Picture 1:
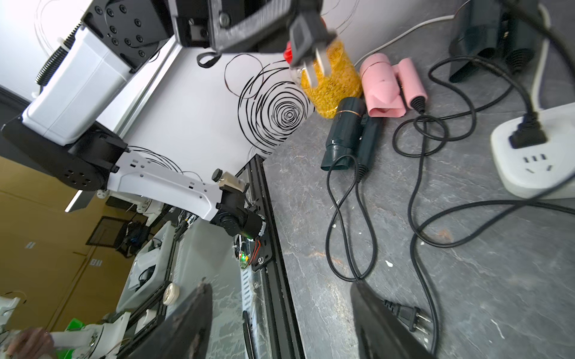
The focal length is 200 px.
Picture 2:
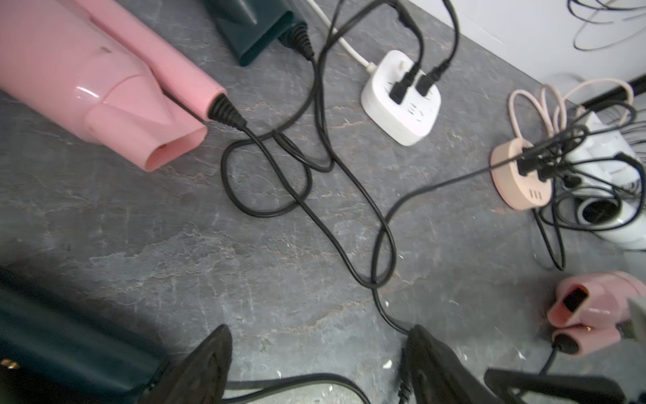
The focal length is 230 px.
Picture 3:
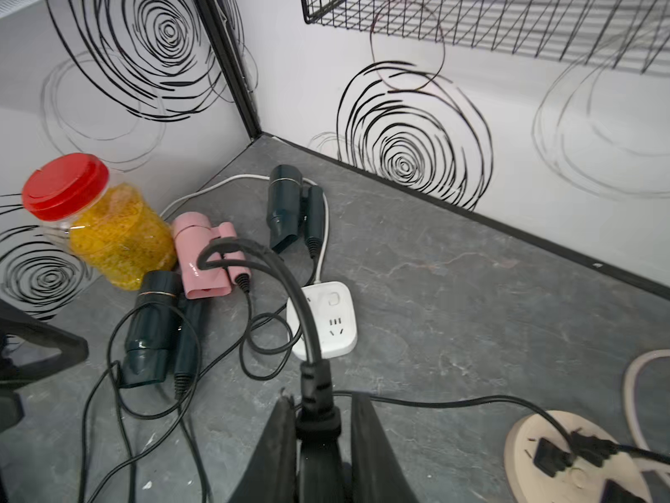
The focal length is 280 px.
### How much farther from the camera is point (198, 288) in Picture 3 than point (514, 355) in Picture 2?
12.7 cm

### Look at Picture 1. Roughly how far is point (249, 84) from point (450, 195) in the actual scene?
57.2 cm

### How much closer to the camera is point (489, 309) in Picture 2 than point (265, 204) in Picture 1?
27.6 cm

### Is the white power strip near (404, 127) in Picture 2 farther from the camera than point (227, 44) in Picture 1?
yes

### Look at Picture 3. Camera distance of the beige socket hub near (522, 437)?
30.3 cm

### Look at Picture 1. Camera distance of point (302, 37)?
11.1 cm

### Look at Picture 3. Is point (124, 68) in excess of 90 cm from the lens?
no

